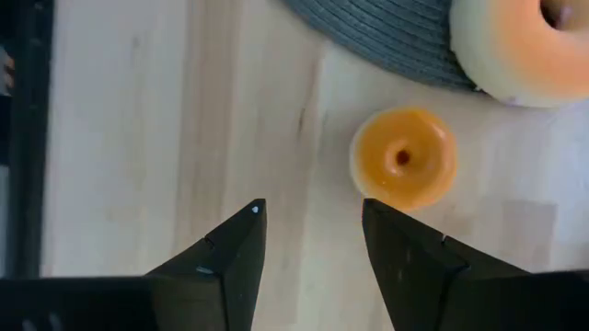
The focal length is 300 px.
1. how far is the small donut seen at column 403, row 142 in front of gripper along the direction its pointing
4.3 cm.
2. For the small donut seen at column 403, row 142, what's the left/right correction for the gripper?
4.2 cm to the right.
